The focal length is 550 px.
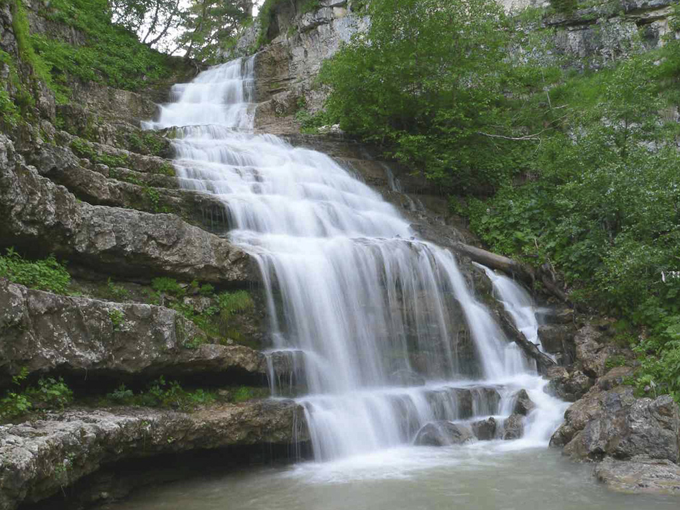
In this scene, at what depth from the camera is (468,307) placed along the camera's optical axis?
11.5 m

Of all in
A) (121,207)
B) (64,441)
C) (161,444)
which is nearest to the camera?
(64,441)

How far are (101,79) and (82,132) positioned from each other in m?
11.8

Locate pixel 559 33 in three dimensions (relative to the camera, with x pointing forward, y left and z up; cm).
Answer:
(2352, -942, 950)

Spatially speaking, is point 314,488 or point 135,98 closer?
point 314,488

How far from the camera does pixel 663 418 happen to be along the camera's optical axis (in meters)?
7.12

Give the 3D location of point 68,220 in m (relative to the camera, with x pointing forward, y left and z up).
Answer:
(7.48, 3.71, 0.47)

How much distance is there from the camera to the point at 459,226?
53.4 feet

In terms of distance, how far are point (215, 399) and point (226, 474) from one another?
40.3 inches

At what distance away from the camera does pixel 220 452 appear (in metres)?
7.77

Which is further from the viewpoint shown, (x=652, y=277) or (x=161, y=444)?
(x=652, y=277)

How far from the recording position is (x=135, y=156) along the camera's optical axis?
1145 centimetres

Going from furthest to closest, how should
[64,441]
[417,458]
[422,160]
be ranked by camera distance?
[422,160] → [417,458] → [64,441]

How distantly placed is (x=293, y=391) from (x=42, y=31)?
67.2ft

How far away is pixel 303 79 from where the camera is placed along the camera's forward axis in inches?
1015

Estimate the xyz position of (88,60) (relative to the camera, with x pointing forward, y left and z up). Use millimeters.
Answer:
(21953, 10066, 7806)

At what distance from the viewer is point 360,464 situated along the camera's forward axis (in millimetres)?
7723

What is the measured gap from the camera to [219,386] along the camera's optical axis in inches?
319

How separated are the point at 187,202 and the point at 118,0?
2143 cm

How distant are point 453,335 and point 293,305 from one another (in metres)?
3.40

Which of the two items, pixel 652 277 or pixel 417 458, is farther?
pixel 652 277

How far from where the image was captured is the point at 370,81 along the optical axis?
17.3 meters

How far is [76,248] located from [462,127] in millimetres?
12921
